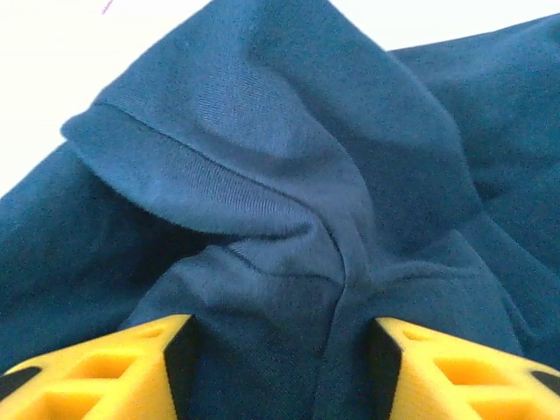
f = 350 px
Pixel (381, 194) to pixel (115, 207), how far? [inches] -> 3.5in.
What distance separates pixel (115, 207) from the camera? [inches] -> 3.9in.
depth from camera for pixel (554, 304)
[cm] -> 14.0cm.
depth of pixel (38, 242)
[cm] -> 8.3cm.
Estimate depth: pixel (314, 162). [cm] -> 9.7cm.
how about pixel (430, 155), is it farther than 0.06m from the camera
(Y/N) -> Y.
